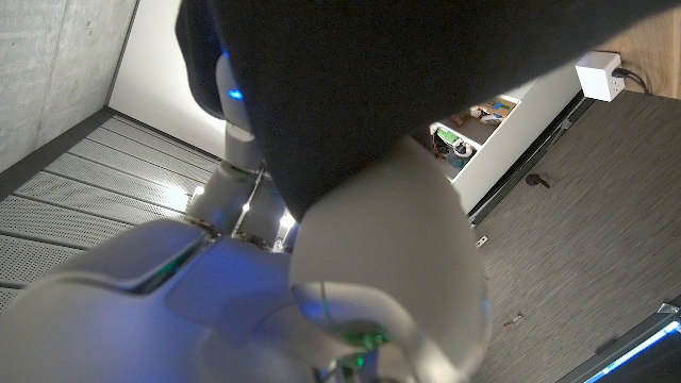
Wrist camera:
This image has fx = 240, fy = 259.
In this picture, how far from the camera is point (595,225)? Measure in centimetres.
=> 163.5 cm
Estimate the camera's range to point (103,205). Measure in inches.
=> 53.4 in
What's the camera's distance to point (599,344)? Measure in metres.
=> 1.400 m
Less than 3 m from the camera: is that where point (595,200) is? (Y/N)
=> Y
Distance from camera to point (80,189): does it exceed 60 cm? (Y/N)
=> Y
